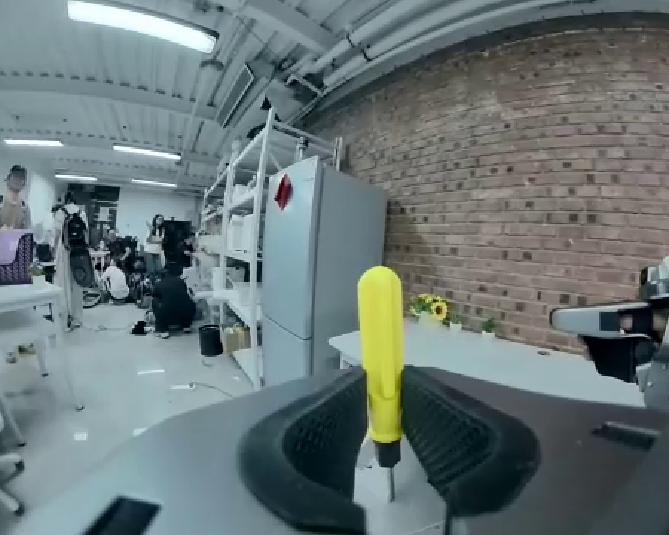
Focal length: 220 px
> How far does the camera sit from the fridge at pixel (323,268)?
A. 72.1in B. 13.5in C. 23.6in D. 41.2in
D.
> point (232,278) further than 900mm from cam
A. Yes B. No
A.
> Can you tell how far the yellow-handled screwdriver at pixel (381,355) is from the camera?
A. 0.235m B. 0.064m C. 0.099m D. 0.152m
C.
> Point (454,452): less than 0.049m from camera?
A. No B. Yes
A.
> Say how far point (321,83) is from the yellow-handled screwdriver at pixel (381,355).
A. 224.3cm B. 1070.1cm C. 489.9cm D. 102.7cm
A.
